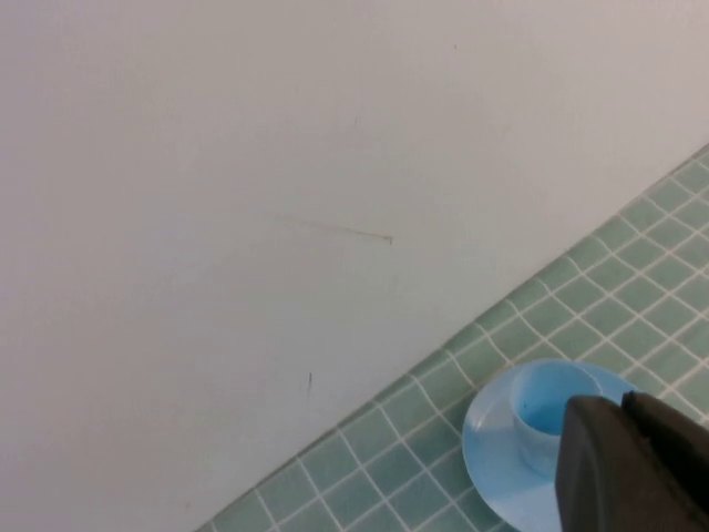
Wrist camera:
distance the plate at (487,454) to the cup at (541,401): 7.1 cm
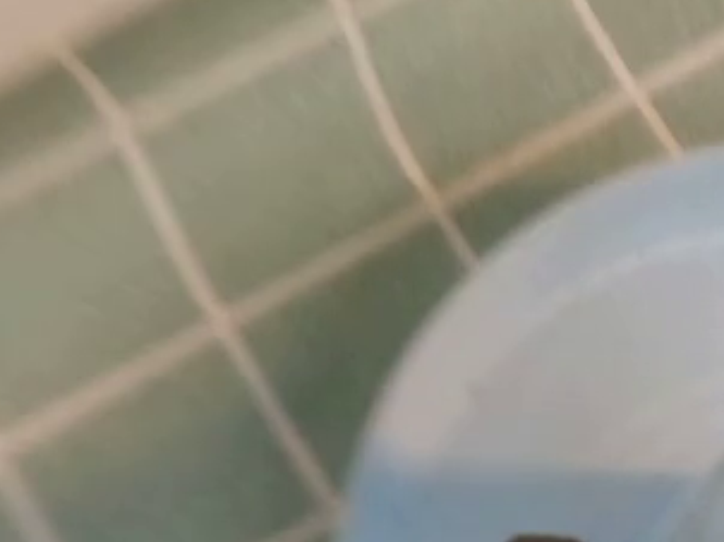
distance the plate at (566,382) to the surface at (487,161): 4.8 cm
